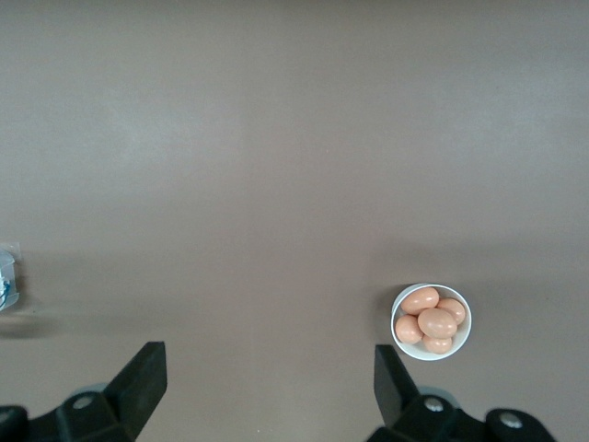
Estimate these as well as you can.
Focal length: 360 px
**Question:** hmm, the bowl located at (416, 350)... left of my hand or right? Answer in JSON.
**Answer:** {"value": "right"}

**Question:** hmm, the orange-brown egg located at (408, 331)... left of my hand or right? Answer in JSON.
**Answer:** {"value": "right"}

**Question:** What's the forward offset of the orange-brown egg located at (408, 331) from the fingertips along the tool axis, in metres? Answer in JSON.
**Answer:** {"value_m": 0.348}

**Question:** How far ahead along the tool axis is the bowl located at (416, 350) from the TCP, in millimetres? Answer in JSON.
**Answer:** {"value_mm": 355}

